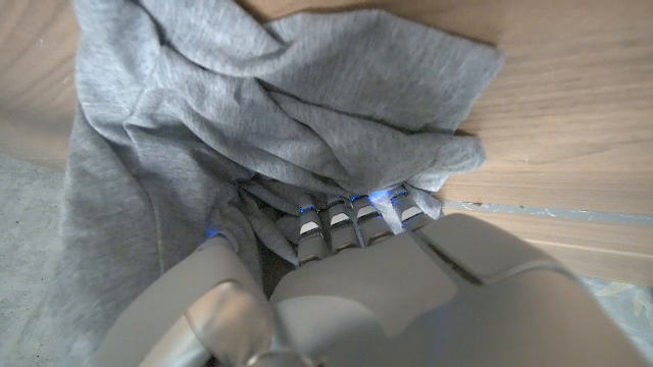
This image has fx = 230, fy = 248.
<question>Tell me the distance from the viewpoint to point (x=225, y=92).
a) 6.1 cm b) 11.1 cm</question>
<answer>b)</answer>
<question>Find the distance between point (x=303, y=105) and the camera.
a) 46.8 cm b) 23.2 cm c) 11.5 cm</question>
<answer>c)</answer>
<question>What distance is there between point (x=303, y=105) and point (x=225, y=92)?
a) 5.4 cm b) 3.8 cm</question>
<answer>b)</answer>
<question>I'd like the distance from the camera to point (x=223, y=89).
a) 5.7 cm b) 11.0 cm</question>
<answer>b)</answer>
